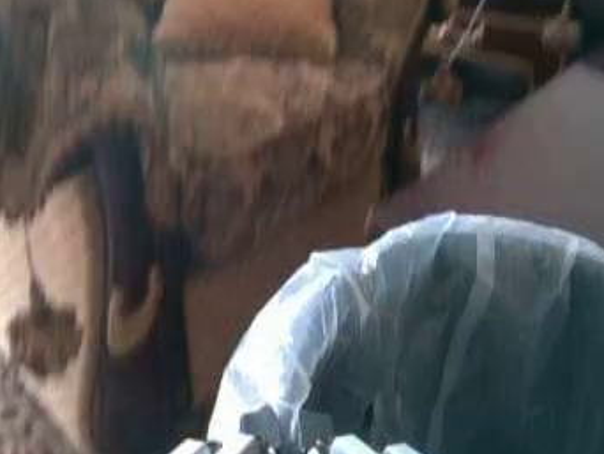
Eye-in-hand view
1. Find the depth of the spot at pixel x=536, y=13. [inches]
It's about 67.5 inches away.
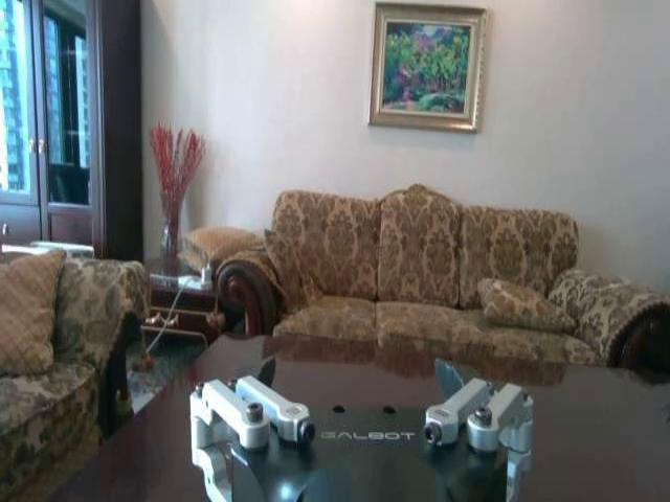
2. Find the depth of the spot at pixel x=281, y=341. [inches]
It's about 50.8 inches away.
